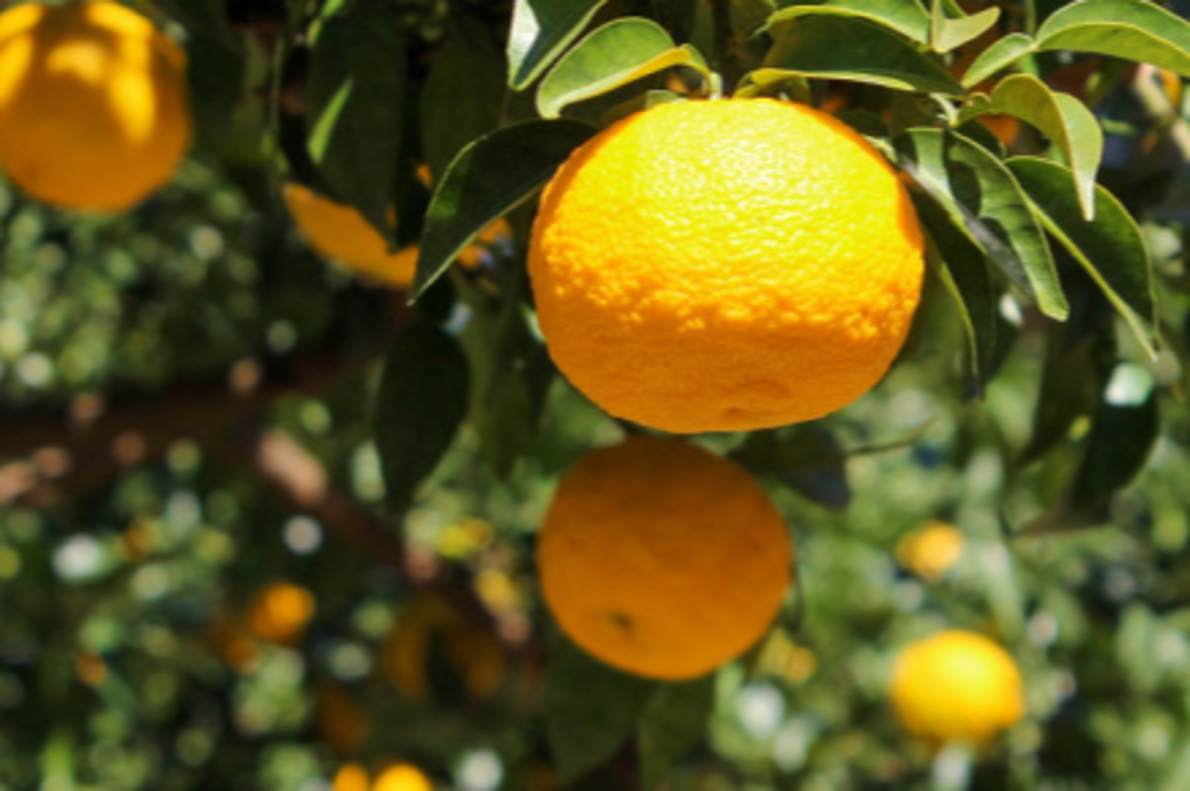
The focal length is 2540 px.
<question>Across, is the ripe citrus fruit at column 724, row 265 bigger than 20 centimeters?
(1) No
(2) Yes</question>
<answer>(1) No</answer>
<question>Tell me the distance from the camera to the glossy green leaf at column 1147, row 42.
(1) 119.3 centimeters
(2) 73.2 centimeters
(3) 44.9 centimeters</question>
<answer>(3) 44.9 centimeters</answer>
